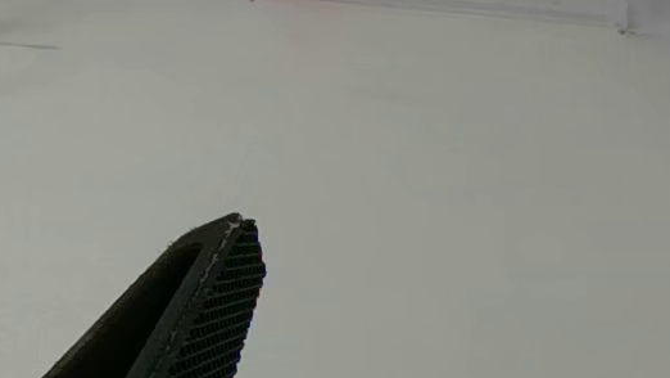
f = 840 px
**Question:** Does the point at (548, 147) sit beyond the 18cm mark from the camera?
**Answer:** Yes

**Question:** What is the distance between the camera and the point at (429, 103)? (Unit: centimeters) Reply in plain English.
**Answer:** From the lens, the point at (429, 103) is about 43.6cm away.

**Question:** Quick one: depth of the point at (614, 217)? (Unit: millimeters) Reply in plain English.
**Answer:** Along the camera's viewing axis, the point at (614, 217) is 348mm out.

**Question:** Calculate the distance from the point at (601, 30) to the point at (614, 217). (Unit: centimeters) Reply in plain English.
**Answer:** From the point at (601, 30) to the point at (614, 217) it is 19.6cm.

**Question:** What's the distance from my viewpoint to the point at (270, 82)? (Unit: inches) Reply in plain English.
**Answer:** Relative to the camera, the point at (270, 82) sits at a depth of 18.0in.

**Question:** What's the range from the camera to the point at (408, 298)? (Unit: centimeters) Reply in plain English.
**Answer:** The camera sees the point at (408, 298) at a depth of 31.3cm.

